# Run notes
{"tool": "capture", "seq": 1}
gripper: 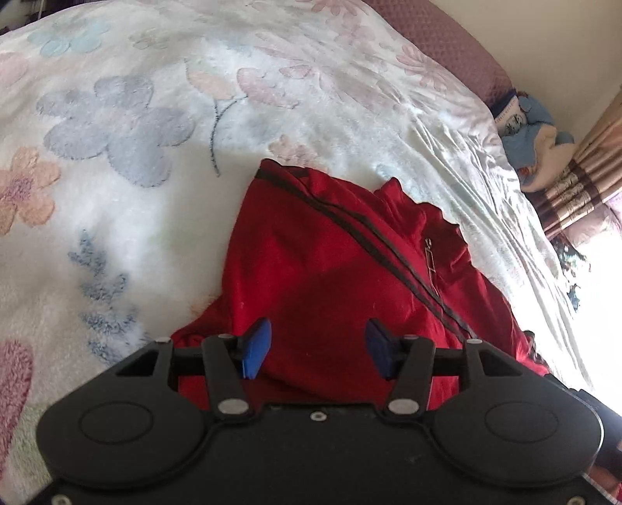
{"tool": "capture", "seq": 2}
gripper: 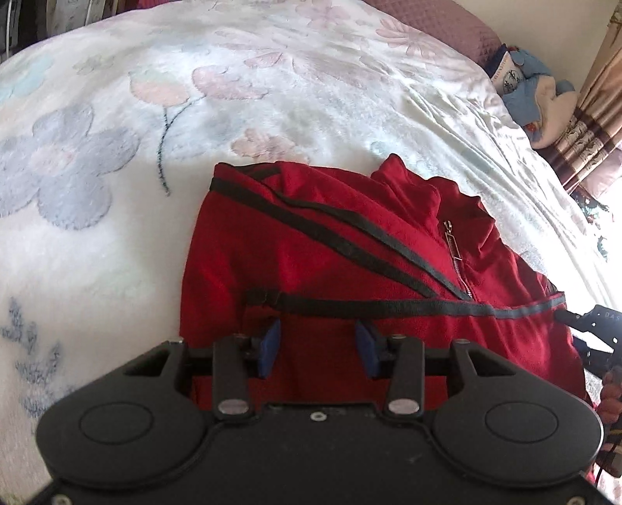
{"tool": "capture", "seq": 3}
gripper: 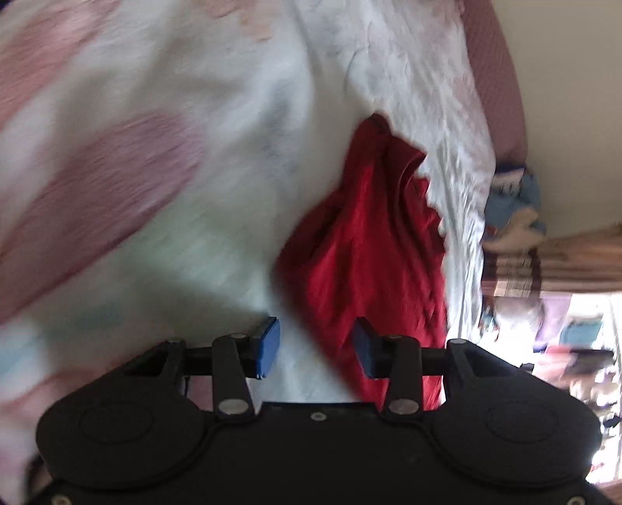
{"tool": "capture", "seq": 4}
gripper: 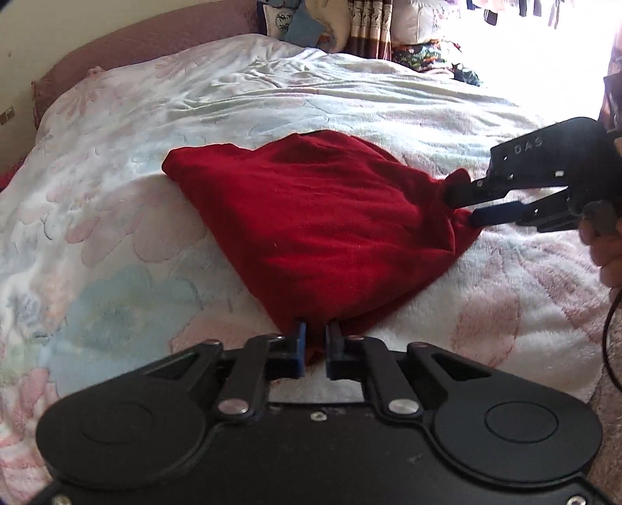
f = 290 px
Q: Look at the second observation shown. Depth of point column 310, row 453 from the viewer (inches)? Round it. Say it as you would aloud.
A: Two inches
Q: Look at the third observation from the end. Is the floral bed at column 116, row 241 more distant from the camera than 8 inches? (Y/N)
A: N
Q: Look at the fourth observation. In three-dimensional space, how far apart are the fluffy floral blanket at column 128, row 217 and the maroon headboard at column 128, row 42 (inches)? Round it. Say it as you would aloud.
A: Seventy inches
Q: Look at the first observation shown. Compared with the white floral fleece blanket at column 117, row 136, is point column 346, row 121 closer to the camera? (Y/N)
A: N
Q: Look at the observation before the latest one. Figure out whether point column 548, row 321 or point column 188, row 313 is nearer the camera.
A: Point column 188, row 313
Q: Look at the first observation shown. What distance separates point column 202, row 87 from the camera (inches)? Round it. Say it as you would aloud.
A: Eleven inches
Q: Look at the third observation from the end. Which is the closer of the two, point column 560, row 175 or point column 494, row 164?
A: Point column 494, row 164
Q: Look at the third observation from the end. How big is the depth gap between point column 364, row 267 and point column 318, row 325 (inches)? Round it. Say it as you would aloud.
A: One inch
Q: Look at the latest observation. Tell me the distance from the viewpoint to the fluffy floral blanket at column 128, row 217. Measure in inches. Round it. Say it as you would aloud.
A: Eleven inches
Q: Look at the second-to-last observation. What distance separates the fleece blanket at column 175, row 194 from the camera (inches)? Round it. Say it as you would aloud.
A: Four inches
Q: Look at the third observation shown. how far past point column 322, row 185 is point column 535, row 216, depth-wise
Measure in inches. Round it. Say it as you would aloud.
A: Fifty-nine inches
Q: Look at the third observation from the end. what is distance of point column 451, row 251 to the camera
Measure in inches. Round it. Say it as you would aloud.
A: Ten inches
